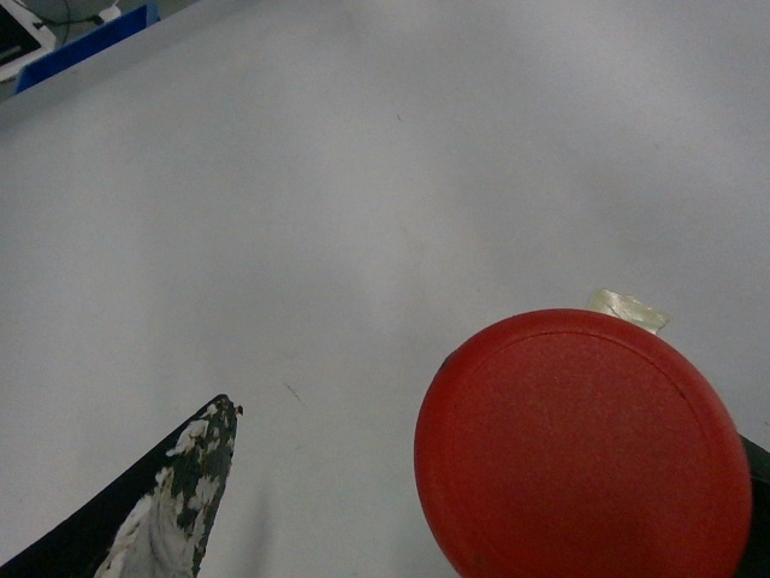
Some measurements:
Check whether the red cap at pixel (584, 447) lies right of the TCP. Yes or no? Yes
